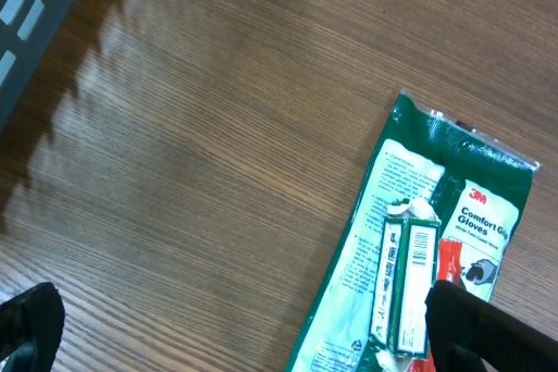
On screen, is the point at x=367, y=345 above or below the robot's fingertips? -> below
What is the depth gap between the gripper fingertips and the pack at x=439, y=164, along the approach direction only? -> 18 centimetres
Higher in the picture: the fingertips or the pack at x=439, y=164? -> the pack at x=439, y=164
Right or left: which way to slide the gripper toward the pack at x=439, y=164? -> right
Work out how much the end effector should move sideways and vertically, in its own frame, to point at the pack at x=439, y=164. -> 15 centimetres right; 4 centimetres down
